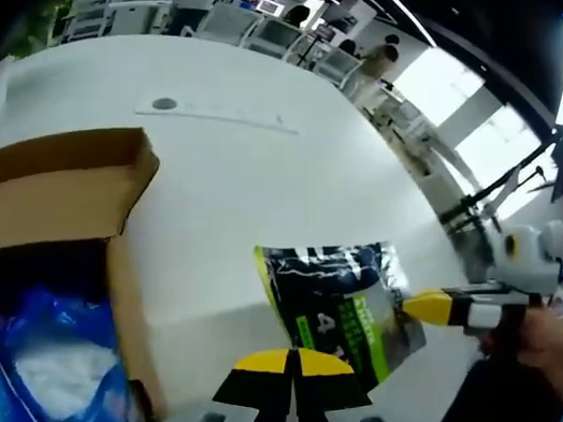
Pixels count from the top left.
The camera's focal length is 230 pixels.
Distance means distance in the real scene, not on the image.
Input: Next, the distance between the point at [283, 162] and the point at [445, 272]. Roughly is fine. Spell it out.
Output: Forty-three centimetres.
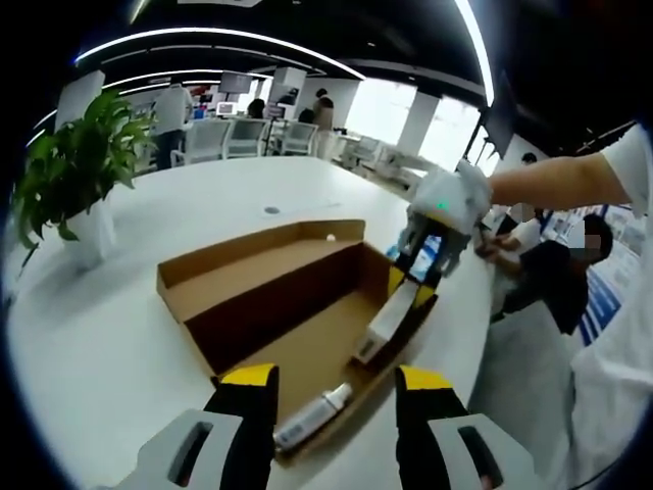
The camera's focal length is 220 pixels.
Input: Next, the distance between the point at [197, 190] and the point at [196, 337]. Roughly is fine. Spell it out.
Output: Fifty-seven centimetres.
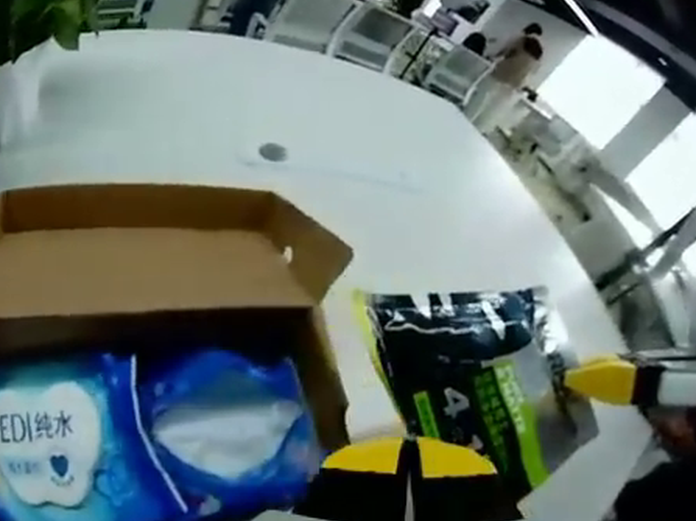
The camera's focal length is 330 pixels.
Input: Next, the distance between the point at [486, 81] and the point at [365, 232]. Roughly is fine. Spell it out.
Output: Three hundred eleven centimetres.
